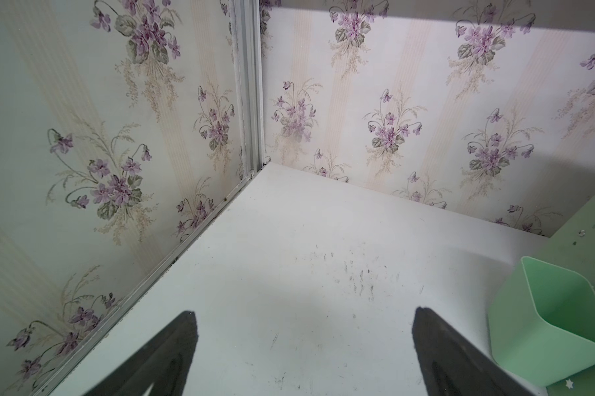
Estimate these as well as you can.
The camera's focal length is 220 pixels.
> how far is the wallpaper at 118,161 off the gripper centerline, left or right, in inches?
Roughly 9.8 in to the left for the wallpaper at 118,161.
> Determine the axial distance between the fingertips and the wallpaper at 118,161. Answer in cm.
Roughly 21.8 cm.
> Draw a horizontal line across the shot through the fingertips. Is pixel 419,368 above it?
No.
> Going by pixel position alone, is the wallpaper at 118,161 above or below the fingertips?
In the photo, the wallpaper at 118,161 is above the fingertips.
